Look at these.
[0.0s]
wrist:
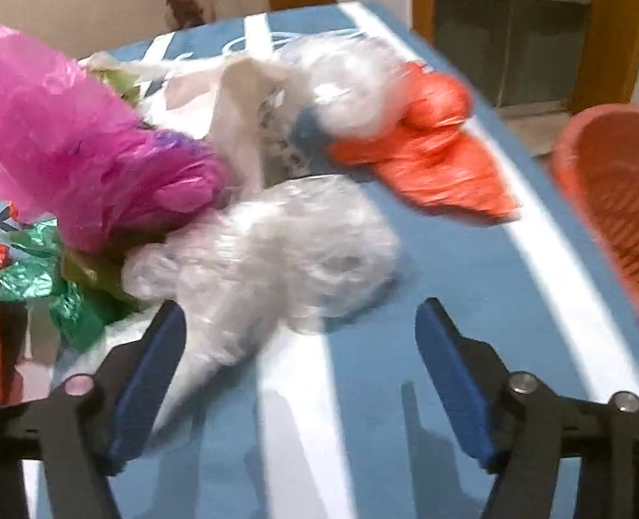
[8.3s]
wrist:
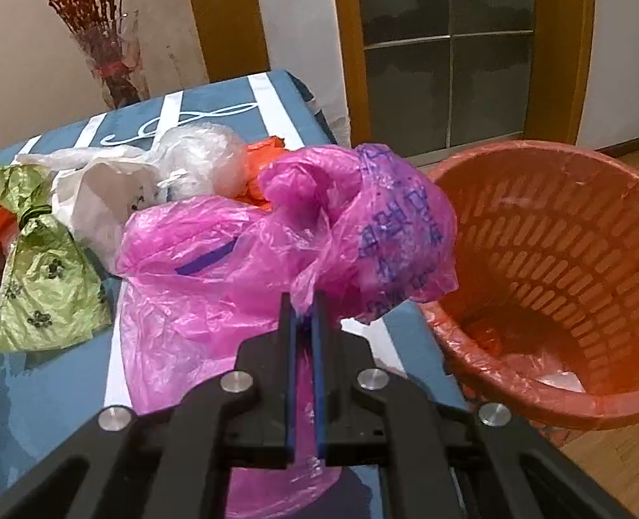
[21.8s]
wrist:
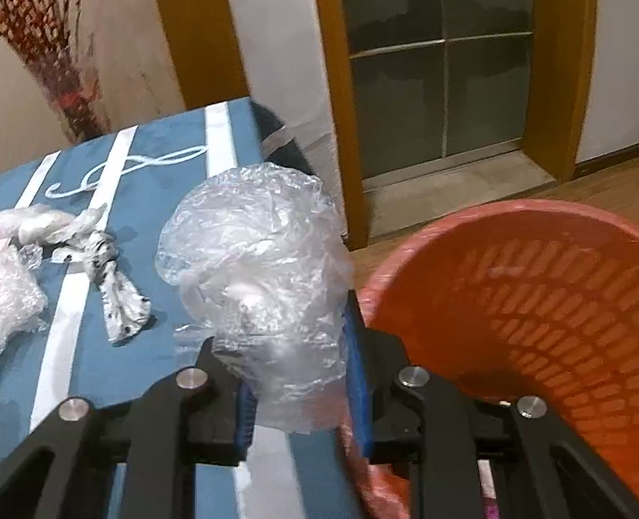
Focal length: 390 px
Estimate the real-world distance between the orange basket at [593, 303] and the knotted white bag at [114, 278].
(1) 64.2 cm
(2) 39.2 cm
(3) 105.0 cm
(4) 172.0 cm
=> (2) 39.2 cm
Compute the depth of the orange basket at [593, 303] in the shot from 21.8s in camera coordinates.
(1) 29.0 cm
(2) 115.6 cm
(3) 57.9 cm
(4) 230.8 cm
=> (1) 29.0 cm
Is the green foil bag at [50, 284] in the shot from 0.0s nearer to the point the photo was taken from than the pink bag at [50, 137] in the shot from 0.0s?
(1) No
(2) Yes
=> (1) No
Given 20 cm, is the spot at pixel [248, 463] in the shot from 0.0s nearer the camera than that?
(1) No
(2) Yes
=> (2) Yes
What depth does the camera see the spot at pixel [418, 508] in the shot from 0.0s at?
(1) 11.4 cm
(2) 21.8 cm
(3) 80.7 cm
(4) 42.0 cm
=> (1) 11.4 cm
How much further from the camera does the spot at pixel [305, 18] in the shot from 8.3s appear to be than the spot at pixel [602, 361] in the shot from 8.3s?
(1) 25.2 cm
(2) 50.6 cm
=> (2) 50.6 cm
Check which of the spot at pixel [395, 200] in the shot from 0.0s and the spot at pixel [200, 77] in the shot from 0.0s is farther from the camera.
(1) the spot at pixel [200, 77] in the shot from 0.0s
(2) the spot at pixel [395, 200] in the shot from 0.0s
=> (2) the spot at pixel [395, 200] in the shot from 0.0s
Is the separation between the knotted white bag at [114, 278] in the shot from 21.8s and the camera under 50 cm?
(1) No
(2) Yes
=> (2) Yes
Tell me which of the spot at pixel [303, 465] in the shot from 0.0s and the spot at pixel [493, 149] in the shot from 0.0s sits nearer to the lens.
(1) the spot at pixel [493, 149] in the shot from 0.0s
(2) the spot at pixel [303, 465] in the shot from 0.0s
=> (2) the spot at pixel [303, 465] in the shot from 0.0s
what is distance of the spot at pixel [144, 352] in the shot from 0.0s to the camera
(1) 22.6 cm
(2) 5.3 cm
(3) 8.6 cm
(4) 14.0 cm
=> (3) 8.6 cm
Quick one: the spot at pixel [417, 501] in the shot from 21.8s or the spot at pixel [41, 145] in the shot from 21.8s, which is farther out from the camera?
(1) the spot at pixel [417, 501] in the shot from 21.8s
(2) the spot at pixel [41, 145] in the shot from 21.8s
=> (2) the spot at pixel [41, 145] in the shot from 21.8s
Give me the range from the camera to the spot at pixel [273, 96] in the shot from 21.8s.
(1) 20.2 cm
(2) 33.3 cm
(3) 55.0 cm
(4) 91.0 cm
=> (4) 91.0 cm
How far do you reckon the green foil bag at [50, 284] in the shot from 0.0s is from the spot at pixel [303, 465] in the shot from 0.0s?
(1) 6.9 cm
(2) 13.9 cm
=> (2) 13.9 cm
